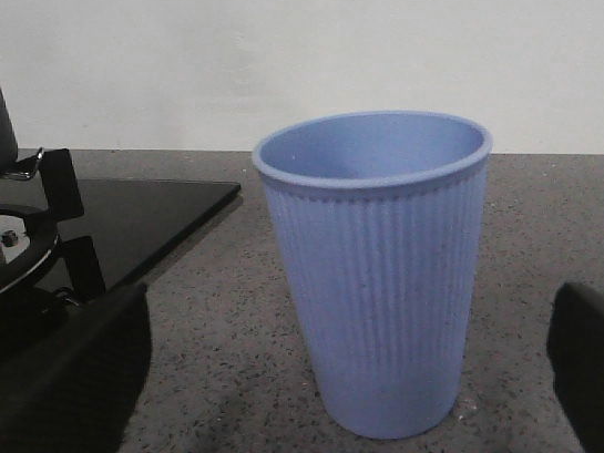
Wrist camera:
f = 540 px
Input: Okay, and how long is the light blue ribbed cup? In centimetres, please. Round it. Format: JSON
Output: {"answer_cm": 12}
Input: Is the light blue ribbed cup's width bigger than 15 centimeters? Format: JSON
Output: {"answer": false}
